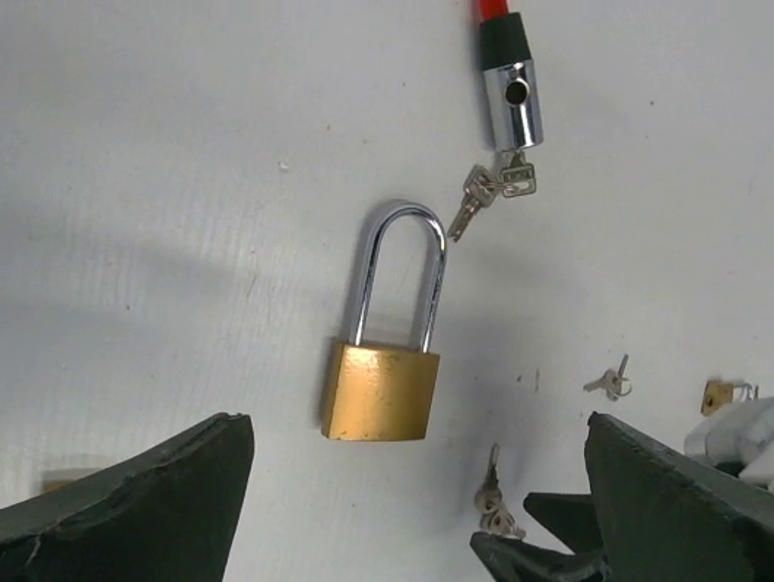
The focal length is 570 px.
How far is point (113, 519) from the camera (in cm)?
8.4
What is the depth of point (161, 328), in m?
0.223
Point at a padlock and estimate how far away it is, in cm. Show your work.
Position in the image: (380, 383)
Endpoints: (370, 440), (413, 204)
Size in pixels = √((413 - 370)² + (440 - 204)²) = 240 px
True size ≈ 11.3 cm
Distance from the camera = focal length · true size / size in pixels = 570 · 11.3 / 240 = 26.8 cm
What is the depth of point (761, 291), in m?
0.508
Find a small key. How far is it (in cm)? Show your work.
Position in the image: (481, 189)
Endpoints: (454, 241), (488, 173)
Size in pixels = √((488 - 454)² + (241 - 173)²) = 76 px
True size ≈ 4.0 cm
Distance from the camera = focal length · true size / size in pixels = 570 · 4.0 / 76 = 30.0 cm
